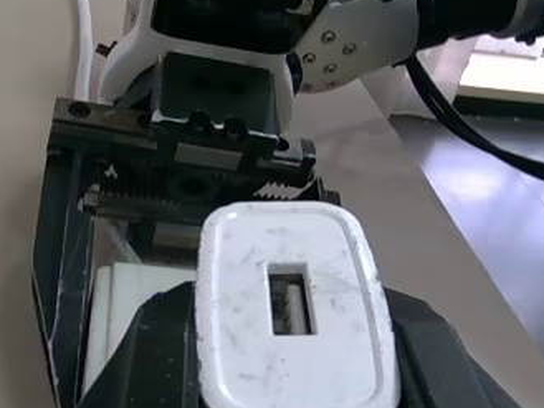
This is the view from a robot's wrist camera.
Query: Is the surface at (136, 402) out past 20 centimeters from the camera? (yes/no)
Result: no
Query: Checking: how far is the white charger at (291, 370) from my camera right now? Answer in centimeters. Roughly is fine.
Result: 7 centimeters
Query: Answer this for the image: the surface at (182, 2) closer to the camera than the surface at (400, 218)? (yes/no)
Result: yes
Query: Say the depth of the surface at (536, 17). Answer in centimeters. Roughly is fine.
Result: 28 centimeters
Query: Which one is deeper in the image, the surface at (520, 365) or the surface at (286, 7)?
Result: the surface at (520, 365)
